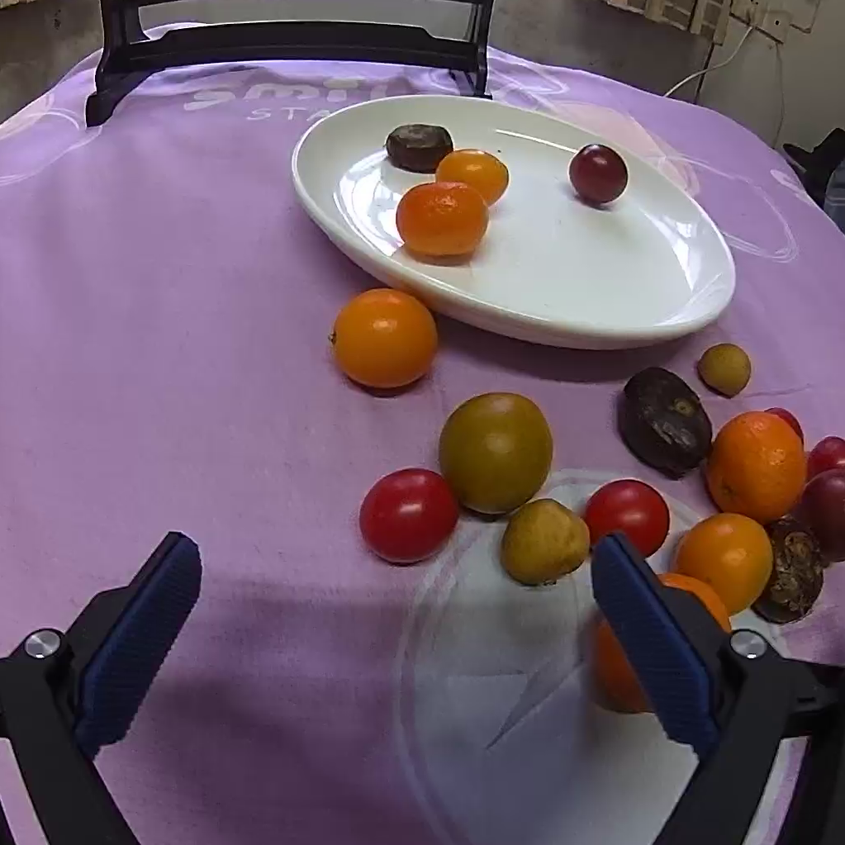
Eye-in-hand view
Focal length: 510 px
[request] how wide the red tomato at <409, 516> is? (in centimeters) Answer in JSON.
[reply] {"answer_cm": 3}
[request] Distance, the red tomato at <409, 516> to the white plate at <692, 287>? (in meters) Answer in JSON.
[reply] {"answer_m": 0.21}
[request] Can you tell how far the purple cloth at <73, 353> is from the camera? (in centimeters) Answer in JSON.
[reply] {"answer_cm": 19}
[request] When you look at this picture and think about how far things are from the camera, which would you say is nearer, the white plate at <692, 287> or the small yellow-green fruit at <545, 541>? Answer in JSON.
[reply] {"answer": "small yellow-green fruit"}
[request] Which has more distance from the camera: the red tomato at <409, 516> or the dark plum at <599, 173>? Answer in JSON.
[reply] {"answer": "dark plum"}
